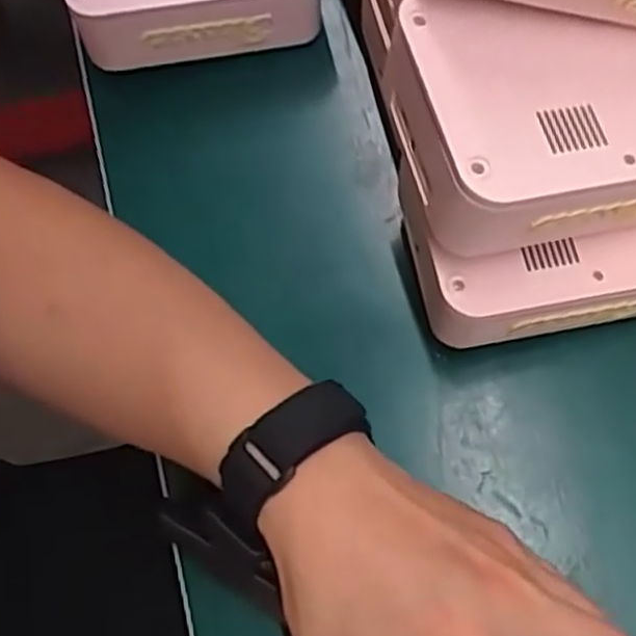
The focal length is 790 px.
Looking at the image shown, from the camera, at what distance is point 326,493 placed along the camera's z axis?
295 millimetres

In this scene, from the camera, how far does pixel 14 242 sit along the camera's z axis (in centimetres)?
34.9

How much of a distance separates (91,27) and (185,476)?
226mm

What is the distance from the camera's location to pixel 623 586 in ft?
1.110

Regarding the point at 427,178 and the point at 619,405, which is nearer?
the point at 427,178

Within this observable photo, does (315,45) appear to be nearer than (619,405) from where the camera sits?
No

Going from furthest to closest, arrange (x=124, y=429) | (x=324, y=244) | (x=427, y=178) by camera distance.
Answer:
1. (x=324, y=244)
2. (x=124, y=429)
3. (x=427, y=178)

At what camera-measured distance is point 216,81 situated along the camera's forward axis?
17.96 inches

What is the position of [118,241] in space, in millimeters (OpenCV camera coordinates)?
(-88, -34, 366)

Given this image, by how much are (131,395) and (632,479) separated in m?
0.223

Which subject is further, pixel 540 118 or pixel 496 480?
pixel 496 480

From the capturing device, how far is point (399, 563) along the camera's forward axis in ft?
0.903

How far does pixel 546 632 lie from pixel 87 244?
0.807 ft

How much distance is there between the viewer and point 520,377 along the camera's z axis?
36.6 cm

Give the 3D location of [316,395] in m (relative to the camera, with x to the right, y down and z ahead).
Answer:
(0.000, 0.031, 0.318)

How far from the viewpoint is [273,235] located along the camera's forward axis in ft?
1.441

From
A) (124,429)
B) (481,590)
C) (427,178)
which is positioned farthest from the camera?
(124,429)

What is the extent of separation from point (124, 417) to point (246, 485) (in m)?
0.065

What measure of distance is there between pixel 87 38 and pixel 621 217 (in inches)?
10.95

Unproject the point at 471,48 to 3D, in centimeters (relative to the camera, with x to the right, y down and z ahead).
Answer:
(5.9, -10.3, 30.0)

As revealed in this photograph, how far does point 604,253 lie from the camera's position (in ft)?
1.089

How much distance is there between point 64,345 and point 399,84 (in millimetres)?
172

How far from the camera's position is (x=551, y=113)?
290mm
